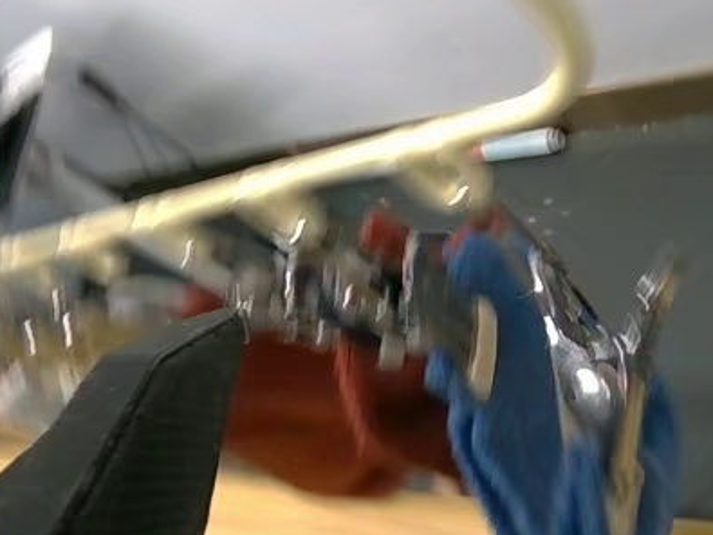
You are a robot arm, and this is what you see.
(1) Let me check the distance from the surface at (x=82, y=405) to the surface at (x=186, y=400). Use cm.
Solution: 1.2
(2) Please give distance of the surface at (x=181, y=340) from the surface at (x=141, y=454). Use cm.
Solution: 1.7
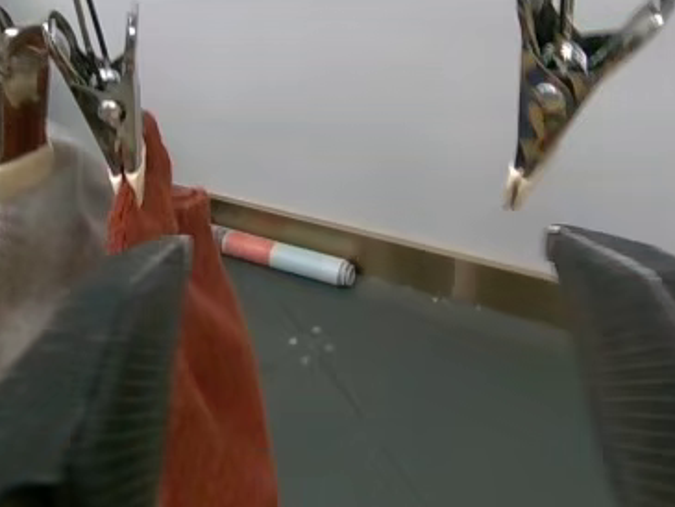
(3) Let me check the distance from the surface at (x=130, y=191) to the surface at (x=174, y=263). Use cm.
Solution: 10.8
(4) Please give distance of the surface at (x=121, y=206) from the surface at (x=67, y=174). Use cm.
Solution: 1.9
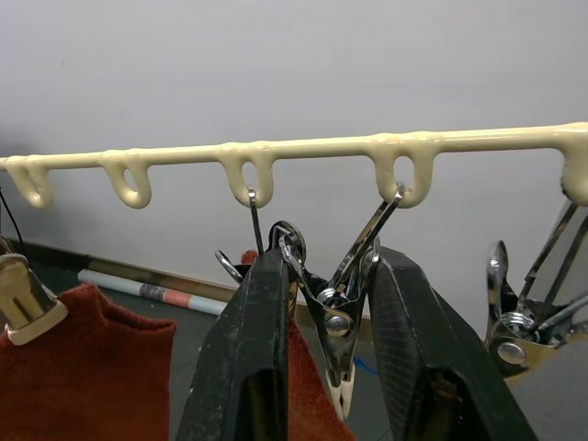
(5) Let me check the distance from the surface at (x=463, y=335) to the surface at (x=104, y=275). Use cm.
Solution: 135.9
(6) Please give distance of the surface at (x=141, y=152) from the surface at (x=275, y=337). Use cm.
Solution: 7.4
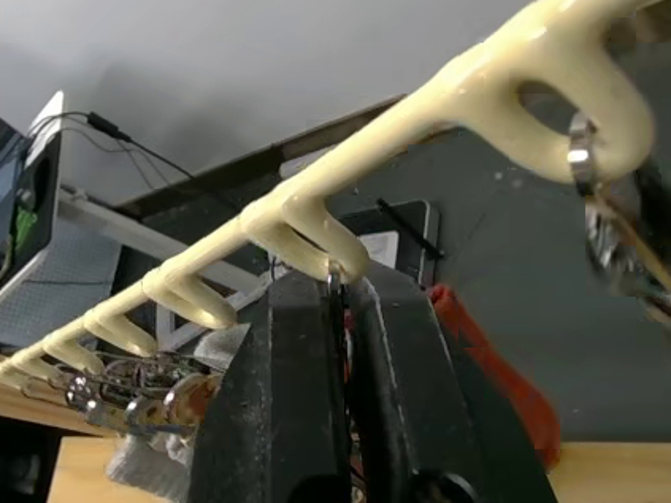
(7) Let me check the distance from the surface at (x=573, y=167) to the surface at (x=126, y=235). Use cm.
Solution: 113.9
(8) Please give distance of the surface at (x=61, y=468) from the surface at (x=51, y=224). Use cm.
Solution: 43.5
